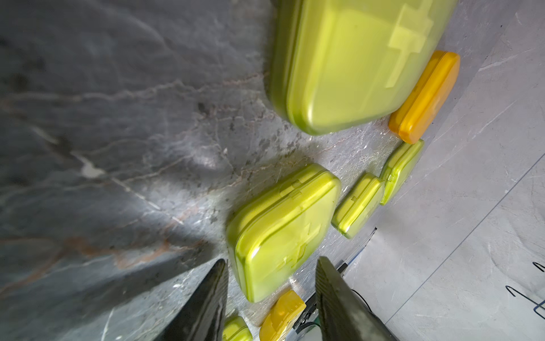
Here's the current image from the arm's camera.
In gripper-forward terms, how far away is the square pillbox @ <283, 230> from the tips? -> around 0.005m
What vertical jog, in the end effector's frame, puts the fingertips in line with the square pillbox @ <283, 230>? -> up by 0.021m
